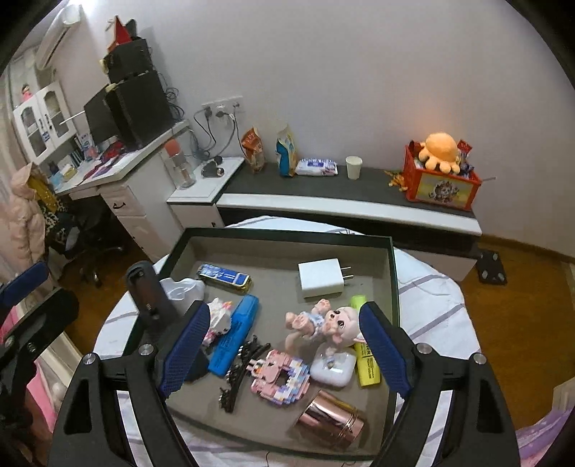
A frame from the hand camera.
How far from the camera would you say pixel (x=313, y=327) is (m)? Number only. 0.184
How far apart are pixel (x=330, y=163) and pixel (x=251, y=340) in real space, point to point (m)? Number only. 0.955
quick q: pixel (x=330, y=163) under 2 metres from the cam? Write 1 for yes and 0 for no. 1
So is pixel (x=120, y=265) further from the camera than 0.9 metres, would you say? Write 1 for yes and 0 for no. 1
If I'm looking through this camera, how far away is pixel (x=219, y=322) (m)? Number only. 0.220
